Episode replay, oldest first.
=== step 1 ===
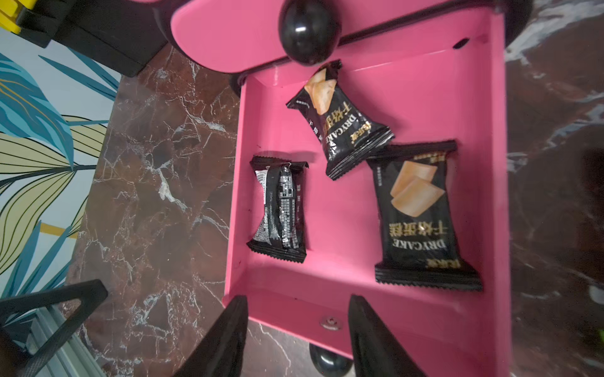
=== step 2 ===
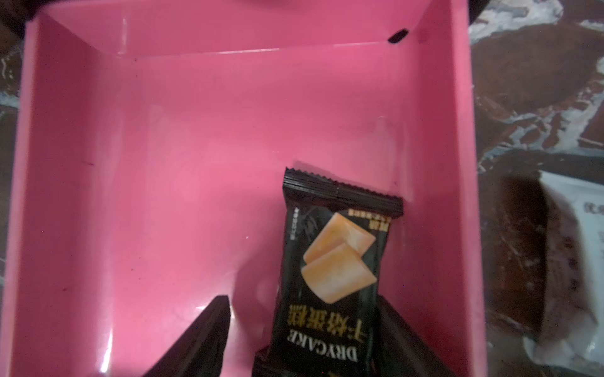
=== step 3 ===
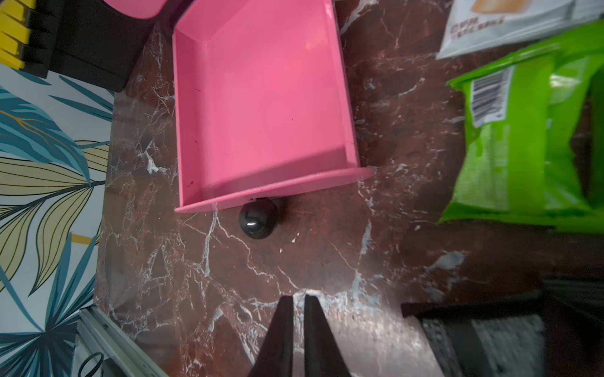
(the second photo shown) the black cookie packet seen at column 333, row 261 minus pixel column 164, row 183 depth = -0.026 metres
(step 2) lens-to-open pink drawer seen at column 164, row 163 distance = 0.112 metres
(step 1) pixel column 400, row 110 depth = 0.154 metres
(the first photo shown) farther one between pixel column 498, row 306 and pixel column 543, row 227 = pixel column 543, row 227
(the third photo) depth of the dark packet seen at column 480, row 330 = 0.085 metres
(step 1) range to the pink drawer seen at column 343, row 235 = 0.163 metres
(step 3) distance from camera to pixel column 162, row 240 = 0.294 metres
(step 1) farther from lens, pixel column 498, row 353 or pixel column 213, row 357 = pixel column 498, row 353
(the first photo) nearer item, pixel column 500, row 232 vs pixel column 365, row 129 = pixel column 500, row 232
